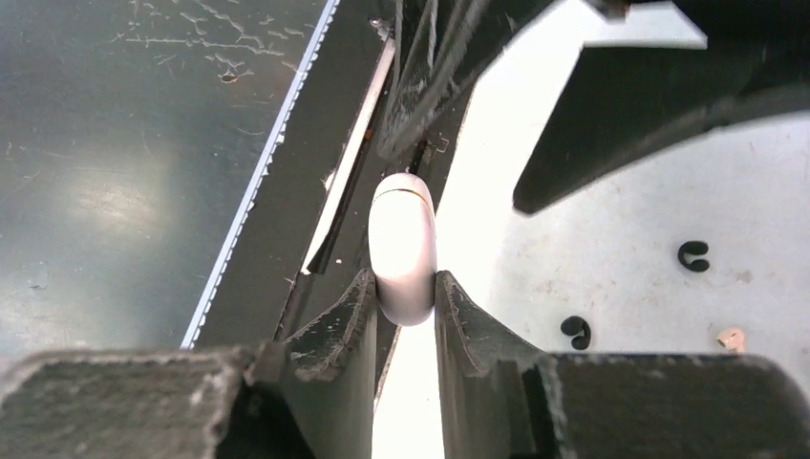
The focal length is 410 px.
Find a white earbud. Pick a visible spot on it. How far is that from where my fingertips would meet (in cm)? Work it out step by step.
Where the fingertips would meet: pixel (406, 279), depth ≈ 14.9 cm
White earbud: pixel (400, 215), depth ≈ 13.3 cm
Ahead = object depth − fingertip depth = 13.3 − 14.9 = -1.6 cm
Right of the fingertips ≈ -0.2 cm
Down from the fingertips ≈ -2.3 cm
Total distance = √(ahead² + right² + down²) = √((-1.6)² + (-0.2)² + (-2.3)²) = 2.8 cm
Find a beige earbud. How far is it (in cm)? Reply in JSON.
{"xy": [730, 338], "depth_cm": 32.8}
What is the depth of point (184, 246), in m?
0.343
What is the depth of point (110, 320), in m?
0.328
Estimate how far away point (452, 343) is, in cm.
9.2
